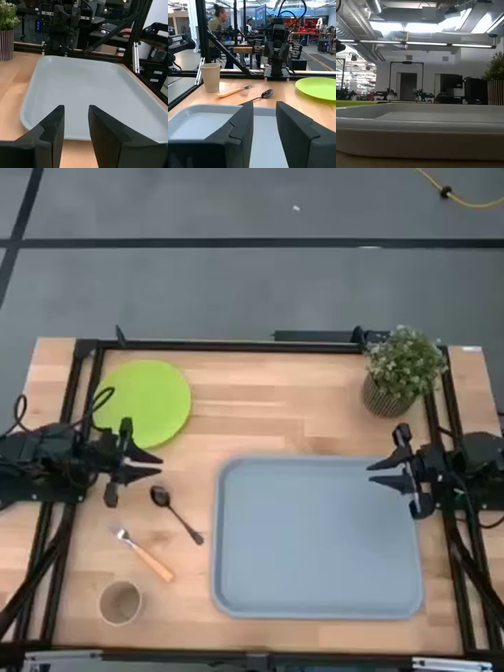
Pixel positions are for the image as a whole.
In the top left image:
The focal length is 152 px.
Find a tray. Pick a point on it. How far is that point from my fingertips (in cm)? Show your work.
Where the fingertips would meet: at (76, 112), depth ≈ 11.0 cm
Tray: at (99, 93), depth ≈ 45.9 cm
Forward = object depth - fingertip depth = 45.9 - 11.0 = 34.9 cm
Right of the fingertips ≈ 10.1 cm
Down from the fingertips ≈ 0.5 cm
Total distance = √(forward² + right² + down²) = √(34.9² + 10.1² + 0.5²) = 36.3 cm
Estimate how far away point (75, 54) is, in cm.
74.2
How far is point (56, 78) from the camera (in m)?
0.51
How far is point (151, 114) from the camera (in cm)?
39.4
